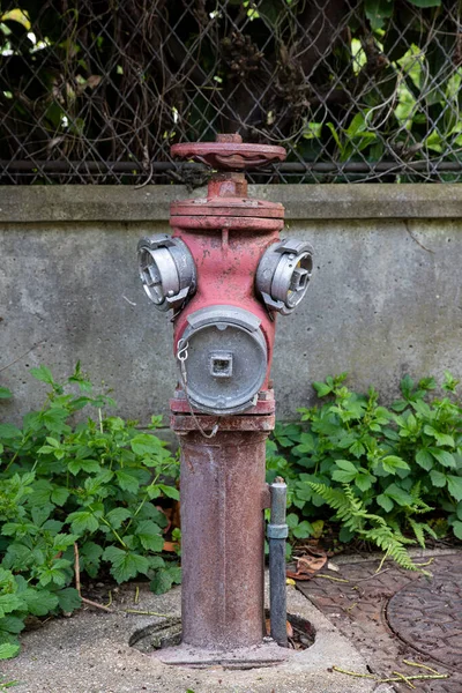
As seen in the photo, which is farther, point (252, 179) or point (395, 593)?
point (252, 179)

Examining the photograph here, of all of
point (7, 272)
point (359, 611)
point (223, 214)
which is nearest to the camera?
point (223, 214)

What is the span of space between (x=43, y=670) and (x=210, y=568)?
23.6 inches

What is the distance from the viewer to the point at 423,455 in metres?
3.83

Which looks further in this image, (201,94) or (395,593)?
(201,94)

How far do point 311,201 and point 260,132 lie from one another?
39cm

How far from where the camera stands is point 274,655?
2816 millimetres

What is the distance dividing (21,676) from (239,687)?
67 cm

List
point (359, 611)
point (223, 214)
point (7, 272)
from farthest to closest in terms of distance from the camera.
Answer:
1. point (7, 272)
2. point (359, 611)
3. point (223, 214)

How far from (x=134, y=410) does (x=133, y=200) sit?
0.97m

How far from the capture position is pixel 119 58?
13.3 feet

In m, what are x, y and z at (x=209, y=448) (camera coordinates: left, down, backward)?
(0.07, 0.32, -2.78)

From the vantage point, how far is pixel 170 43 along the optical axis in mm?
4145

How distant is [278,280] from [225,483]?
656 mm

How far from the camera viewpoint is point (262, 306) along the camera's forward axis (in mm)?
2775

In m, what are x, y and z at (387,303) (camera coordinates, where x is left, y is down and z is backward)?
(-0.76, -0.21, -4.32)

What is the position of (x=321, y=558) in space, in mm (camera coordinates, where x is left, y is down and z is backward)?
(-381, 891, -3742)

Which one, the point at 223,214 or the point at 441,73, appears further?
the point at 441,73

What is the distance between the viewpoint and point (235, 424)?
2.73m

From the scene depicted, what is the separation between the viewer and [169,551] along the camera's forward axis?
366cm

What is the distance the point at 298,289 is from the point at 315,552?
4.88 feet

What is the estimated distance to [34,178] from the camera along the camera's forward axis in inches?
162

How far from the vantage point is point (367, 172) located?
432cm
